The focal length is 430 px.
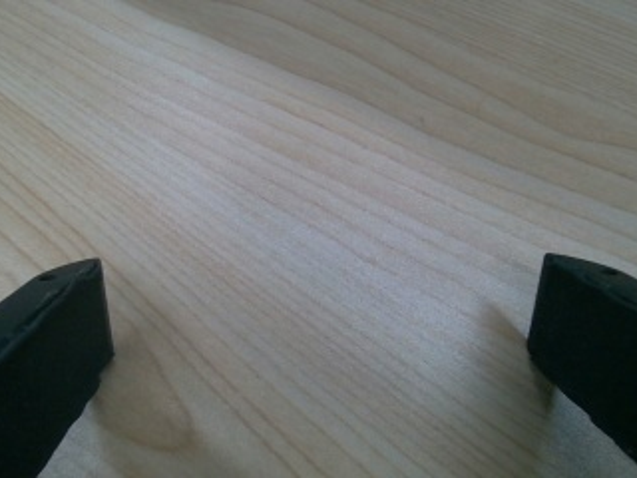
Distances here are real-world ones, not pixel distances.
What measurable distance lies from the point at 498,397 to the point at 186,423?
6.5 cm

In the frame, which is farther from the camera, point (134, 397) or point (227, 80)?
point (227, 80)

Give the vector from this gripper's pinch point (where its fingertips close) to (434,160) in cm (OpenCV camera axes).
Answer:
(3.2, -2.8, 0.9)

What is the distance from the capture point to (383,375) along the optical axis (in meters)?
0.09

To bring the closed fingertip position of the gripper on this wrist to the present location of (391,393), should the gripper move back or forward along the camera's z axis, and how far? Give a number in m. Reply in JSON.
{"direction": "back", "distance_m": 0.020}

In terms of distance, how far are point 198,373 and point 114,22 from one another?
11.9 cm

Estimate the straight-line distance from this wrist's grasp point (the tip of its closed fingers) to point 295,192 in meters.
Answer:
0.02

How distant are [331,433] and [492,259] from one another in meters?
0.06

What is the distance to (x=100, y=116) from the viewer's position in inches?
4.71

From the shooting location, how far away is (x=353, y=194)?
114mm

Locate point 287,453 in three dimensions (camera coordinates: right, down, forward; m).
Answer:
(-0.006, 0.043, 0.086)

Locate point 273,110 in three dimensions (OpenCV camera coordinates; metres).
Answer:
(-0.013, -0.037, 0.125)

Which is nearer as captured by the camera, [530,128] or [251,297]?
[251,297]

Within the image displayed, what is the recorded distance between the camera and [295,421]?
0.09 m

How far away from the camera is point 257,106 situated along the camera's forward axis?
12.6cm

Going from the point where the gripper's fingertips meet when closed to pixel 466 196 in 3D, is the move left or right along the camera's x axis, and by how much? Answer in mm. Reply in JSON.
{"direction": "right", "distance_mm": 39}

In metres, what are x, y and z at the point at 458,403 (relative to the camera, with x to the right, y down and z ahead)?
(0.029, 0.034, 0.093)

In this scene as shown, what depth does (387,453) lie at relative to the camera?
0.09 m

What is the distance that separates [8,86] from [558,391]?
16.6 cm

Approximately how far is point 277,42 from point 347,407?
111 millimetres

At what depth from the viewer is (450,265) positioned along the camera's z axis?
10.7 cm

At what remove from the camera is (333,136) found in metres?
0.12

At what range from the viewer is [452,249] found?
4.30 inches

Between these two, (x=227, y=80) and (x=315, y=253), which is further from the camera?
(x=227, y=80)

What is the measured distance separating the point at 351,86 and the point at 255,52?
0.03 m

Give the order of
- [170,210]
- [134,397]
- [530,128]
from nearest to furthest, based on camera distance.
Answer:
[134,397] < [170,210] < [530,128]

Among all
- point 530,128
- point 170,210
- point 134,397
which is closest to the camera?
point 134,397
